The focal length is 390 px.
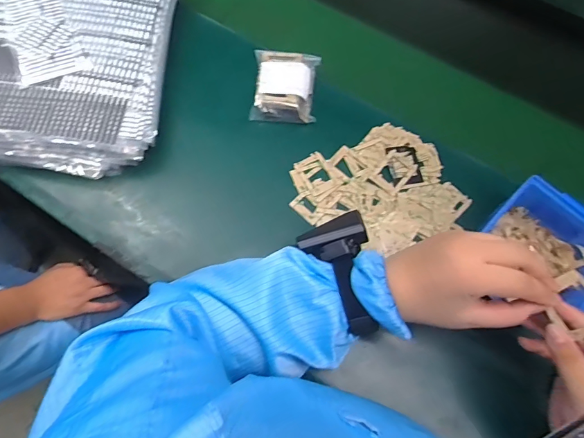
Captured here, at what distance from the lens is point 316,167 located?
0.500 m

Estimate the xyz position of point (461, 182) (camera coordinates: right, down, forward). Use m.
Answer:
(0.223, -0.048, 0.531)

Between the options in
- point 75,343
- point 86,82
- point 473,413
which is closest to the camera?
point 75,343

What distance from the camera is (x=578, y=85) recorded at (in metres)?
0.705

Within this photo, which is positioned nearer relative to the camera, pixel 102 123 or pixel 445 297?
pixel 445 297

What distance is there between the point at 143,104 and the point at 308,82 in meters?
0.217

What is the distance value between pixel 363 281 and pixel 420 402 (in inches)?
6.68

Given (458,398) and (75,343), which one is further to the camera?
(458,398)

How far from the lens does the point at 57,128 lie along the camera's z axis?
0.434 metres

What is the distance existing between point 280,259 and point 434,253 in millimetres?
134

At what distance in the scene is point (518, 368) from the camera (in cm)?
40.7

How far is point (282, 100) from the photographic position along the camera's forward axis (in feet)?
1.656

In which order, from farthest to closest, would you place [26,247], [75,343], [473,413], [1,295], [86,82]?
[26,247], [1,295], [86,82], [473,413], [75,343]

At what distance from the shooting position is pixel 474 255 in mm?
319

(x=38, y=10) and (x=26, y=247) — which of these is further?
(x=26, y=247)

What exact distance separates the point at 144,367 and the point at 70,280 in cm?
41.3

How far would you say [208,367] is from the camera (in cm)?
30.0

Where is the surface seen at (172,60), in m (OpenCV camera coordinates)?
(-0.177, -0.233, 0.561)

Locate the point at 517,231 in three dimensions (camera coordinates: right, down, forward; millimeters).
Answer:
(245, 14, 440)

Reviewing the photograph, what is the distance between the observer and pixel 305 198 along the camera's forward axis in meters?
0.483

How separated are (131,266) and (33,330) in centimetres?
29.3

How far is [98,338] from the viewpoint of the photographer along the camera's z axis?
317 mm

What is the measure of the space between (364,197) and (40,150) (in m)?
0.389
